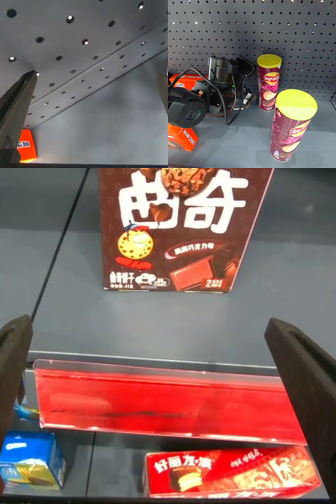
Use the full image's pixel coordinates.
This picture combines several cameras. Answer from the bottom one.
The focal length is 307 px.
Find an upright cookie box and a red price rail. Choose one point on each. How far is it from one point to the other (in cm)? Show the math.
Upright cookie box: at (174, 229), depth ≈ 17.7 cm
Red price rail: at (204, 400), depth ≈ 17.6 cm
Gap across the image ≈ 10.1 cm
Depth gap = 17.7 - 17.6 = 0.1 cm
Distance = sqrt(gap across the image^2 + depth gap^2) = sqrt(10.1^2 + 0.1^2) = 10.1 cm
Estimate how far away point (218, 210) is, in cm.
16.9
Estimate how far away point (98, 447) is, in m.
0.551
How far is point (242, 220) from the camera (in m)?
0.173
